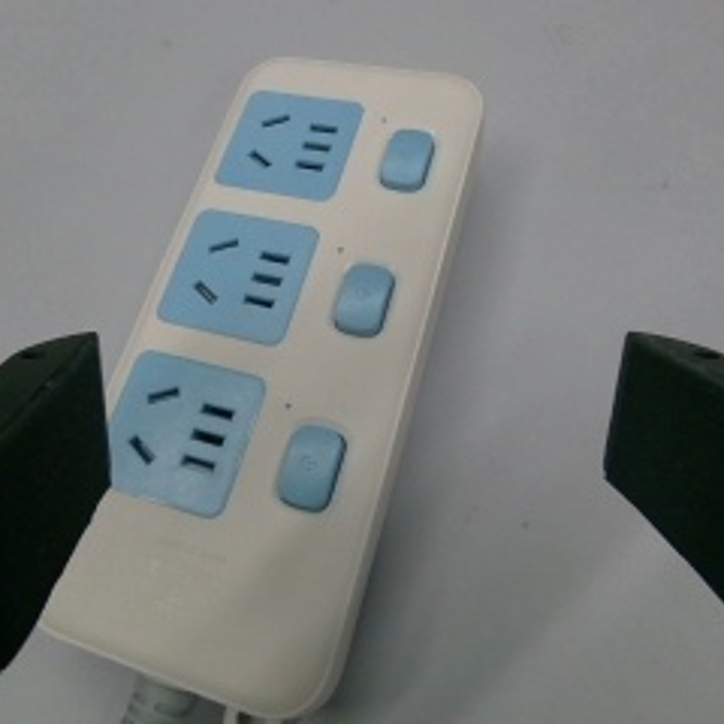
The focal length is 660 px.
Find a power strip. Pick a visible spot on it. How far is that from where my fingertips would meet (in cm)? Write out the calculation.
Where the fingertips would meet: at (366, 405), depth ≈ 11.4 cm
Power strip: at (269, 372), depth ≈ 15.4 cm
Forward = object depth - fingertip depth = 15.4 - 11.4 = 4.0 cm
Right of the fingertips ≈ -1.9 cm
Down from the fingertips ≈ -0.5 cm
Total distance = sqrt(forward^2 + right^2 + down^2) = sqrt(4.0^2 + (-1.9)^2 + (-0.5)^2) = 4.5 cm
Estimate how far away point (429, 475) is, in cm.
16.9
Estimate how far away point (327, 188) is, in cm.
17.3
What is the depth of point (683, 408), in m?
0.085
